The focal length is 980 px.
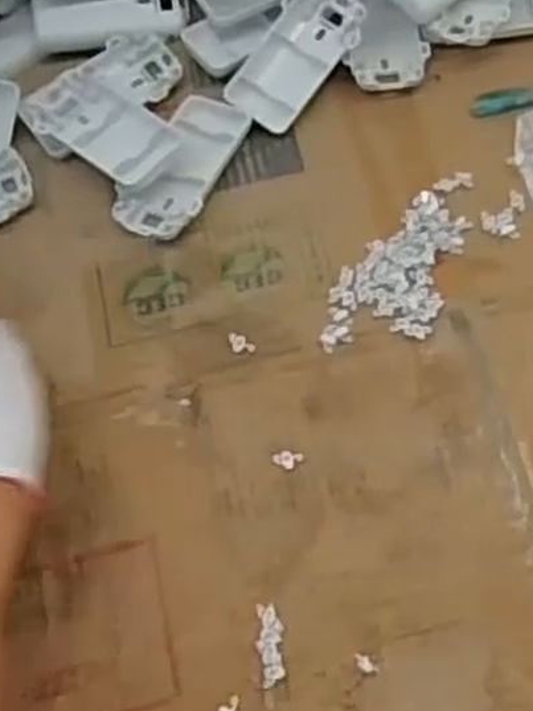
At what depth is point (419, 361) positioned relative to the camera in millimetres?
512

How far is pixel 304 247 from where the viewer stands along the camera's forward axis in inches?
21.51

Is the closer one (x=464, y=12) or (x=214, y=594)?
(x=214, y=594)

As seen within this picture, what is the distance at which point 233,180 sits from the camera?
1.858 feet

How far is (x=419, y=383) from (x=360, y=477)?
0.190 ft

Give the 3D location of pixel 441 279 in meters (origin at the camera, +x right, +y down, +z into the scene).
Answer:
(0.095, -0.041, 0.527)

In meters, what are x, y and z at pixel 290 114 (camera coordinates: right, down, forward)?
(0.014, -0.142, 0.571)

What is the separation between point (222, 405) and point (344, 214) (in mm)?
129

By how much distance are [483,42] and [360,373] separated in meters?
0.215

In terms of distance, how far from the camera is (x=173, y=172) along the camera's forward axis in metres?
0.562

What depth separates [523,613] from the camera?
46.2cm

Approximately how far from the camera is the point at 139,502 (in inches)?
19.94

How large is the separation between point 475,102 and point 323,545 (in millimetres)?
273

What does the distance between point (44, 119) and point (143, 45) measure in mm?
77

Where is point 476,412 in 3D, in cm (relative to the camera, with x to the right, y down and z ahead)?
(10.8, 2.9, 49.9)

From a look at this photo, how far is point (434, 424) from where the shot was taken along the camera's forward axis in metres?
0.500

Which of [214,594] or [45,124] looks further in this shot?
[45,124]

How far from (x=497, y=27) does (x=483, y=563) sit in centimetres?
31.2

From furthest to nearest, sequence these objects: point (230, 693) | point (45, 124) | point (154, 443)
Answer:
point (45, 124)
point (154, 443)
point (230, 693)

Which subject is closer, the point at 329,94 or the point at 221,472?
the point at 221,472

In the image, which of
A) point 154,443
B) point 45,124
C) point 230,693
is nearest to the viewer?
point 230,693

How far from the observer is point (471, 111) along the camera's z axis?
22.36 inches

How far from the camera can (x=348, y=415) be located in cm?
50.8
